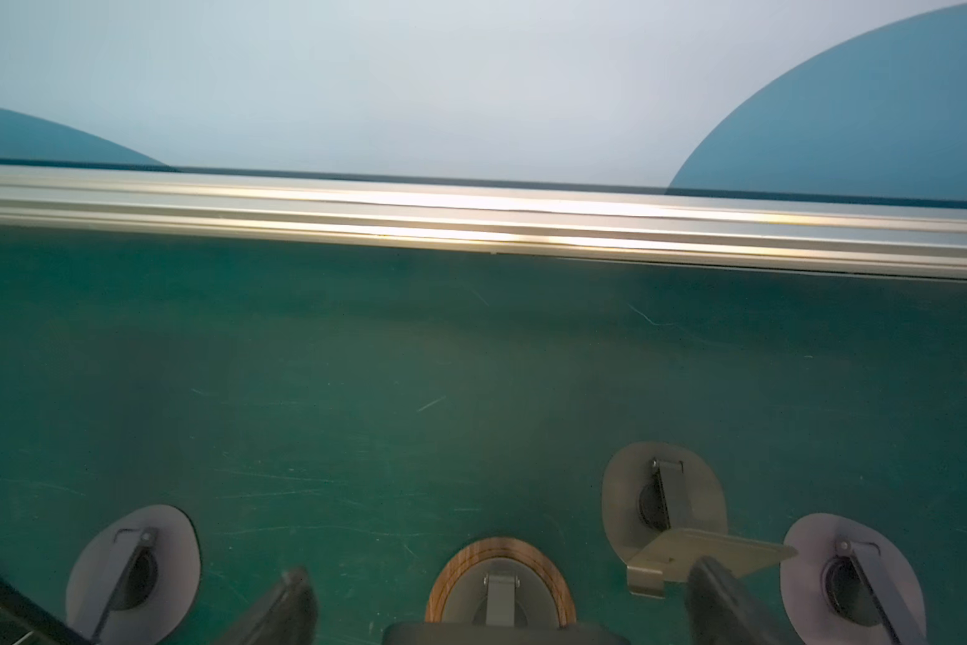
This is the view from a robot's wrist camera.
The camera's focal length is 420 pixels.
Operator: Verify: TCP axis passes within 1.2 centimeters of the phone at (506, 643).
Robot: no
